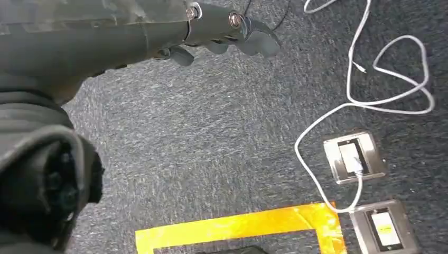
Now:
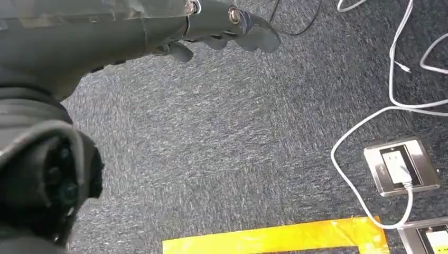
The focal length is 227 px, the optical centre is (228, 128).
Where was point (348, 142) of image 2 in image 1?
[311, 135]
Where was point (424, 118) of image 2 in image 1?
[375, 114]
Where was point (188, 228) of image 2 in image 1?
[161, 218]
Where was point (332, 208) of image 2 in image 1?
[295, 196]
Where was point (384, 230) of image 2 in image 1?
[338, 214]
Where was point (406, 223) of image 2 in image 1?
[356, 207]
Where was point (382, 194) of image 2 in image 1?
[338, 182]
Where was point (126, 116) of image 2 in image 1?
[99, 108]
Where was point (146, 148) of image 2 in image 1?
[119, 141]
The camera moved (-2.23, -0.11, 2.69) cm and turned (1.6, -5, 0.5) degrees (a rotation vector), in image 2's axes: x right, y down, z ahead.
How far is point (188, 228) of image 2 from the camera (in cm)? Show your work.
Same point in image 1: (161, 218)
Lens distortion: small
With the camera's turn undone = (161, 218) rotated by (-1.6, 5, -0.5) degrees = (182, 224)
Shift in x = 182 - 188 = -6 px, too small to triangulate
Depth by eye ≈ 65.3 cm
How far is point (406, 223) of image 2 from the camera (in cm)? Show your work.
Same point in image 1: (356, 207)
Lens distortion: small
With the camera's turn undone = (356, 207) rotated by (-1.6, 5, -0.5) degrees = (386, 218)
Shift in x = 386 - 406 = -20 px
Pixels from centre = 386 - 228 = 158 px
Depth = (focal length * move right - pixels from centre * move ahead) / shift = (227 * (-2.23) - 158 * 2.69) / (-20) = (-506.21 - 425.02) / (-20) = -931.23 / (-20) = 46.6 cm
